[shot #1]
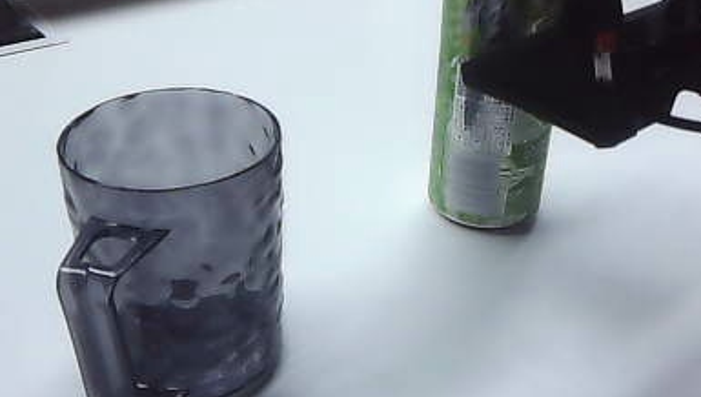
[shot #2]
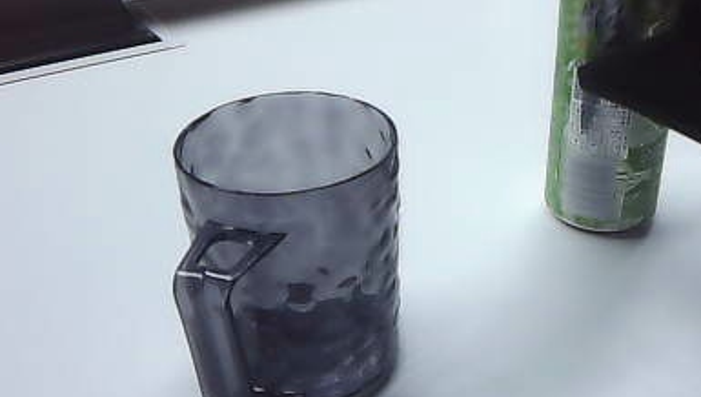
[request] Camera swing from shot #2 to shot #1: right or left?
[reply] right
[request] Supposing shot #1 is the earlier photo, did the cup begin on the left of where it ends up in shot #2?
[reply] yes
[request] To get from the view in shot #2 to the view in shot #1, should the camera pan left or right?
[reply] right
